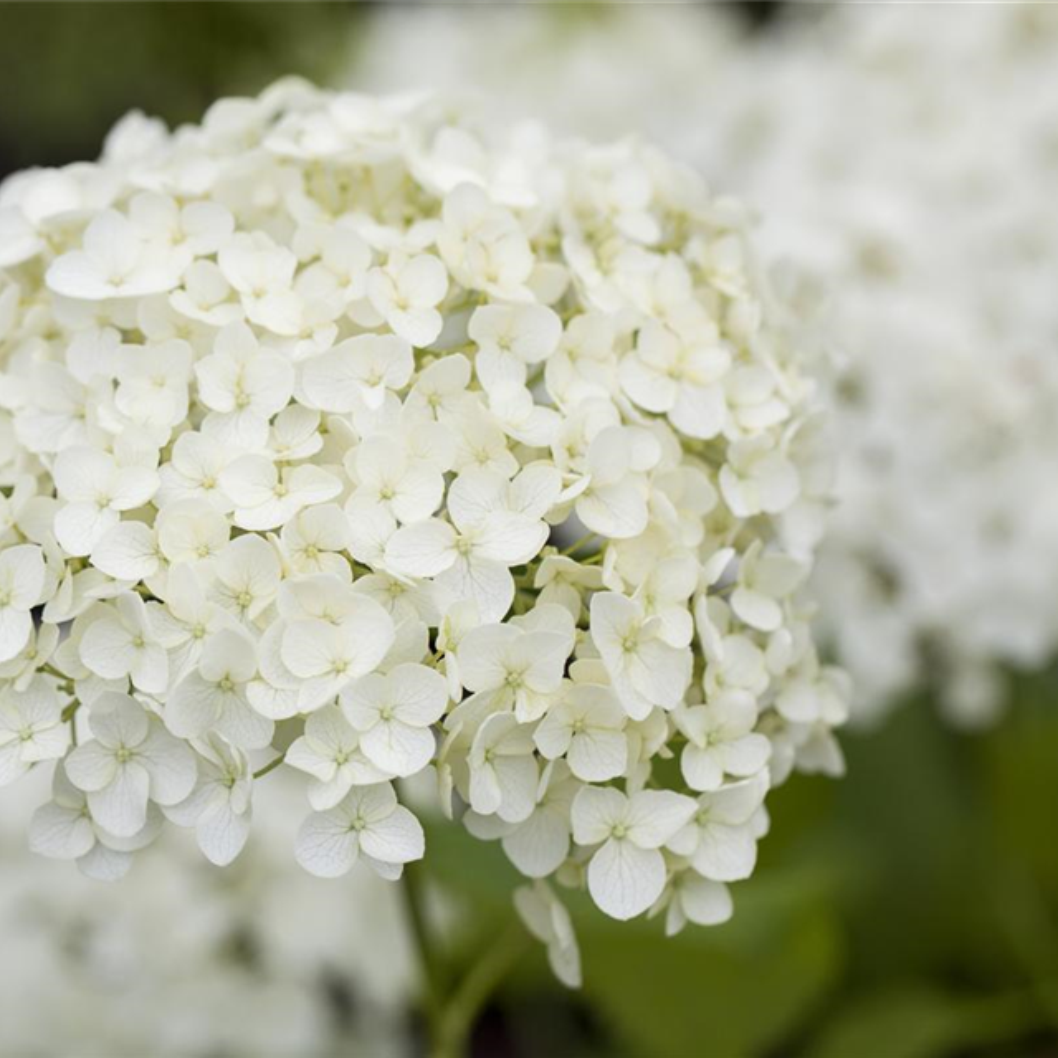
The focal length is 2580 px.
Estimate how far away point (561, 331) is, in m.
0.43
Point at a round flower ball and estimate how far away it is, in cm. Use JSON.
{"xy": [344, 503], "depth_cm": 41.3}
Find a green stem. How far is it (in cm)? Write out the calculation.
Position in the image: (422, 939)
Opposite edges: (412, 862), (435, 1034)
Apparent size = √((435 - 412)² + (1034 - 862)²) = 174 px
Real size ≈ 3.2 cm
Distance = focal length × real size / apparent size = 2580 × 3.2 / 174 = 47.4 cm
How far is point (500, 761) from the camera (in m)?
0.41
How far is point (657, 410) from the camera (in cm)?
43.7
